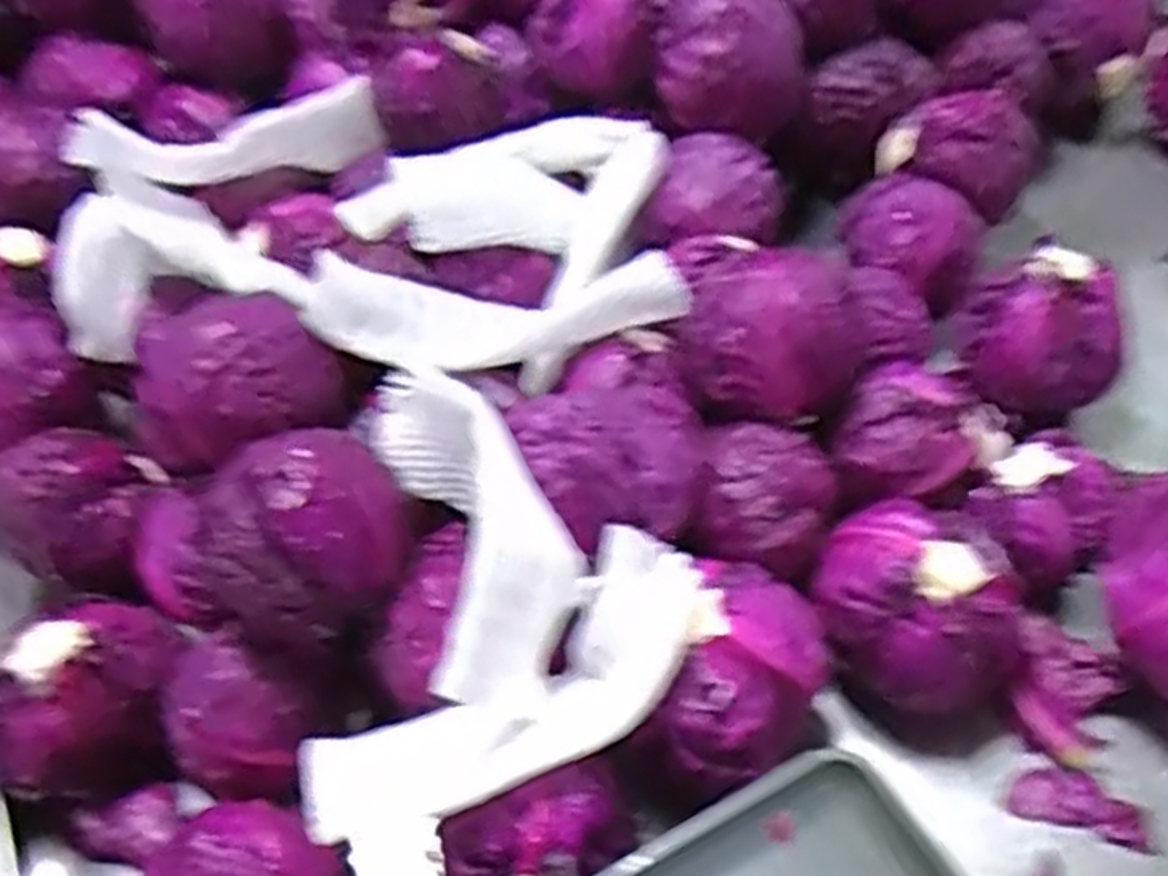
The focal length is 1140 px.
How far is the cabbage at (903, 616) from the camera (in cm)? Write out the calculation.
Edge pixels: (916, 504), (916, 729)
True size: about 12.9 cm
Size in pixels = 729 - 504 = 225 px
Distance = focal length * true size / size in pixels = 1140 * 12.9 / 225 = 65.4 cm
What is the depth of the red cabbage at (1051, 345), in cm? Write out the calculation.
Edge pixels: (1043, 241), (1043, 428)
True size: about 12.6 cm
Size in pixels = 428 - 241 = 187 px
Distance = focal length * true size / size in pixels = 1140 * 12.6 / 187 = 76.8 cm
